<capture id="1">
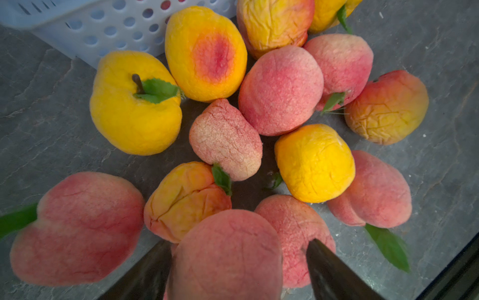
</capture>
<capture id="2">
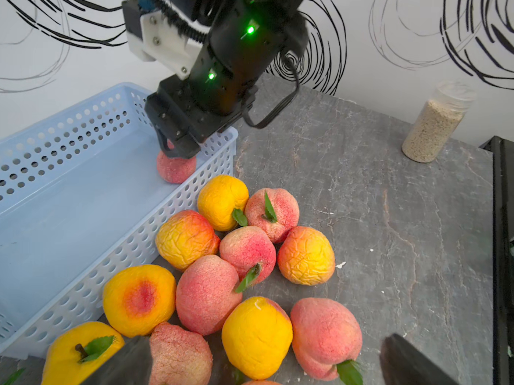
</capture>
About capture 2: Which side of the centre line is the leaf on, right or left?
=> right
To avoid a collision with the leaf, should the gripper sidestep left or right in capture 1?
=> left
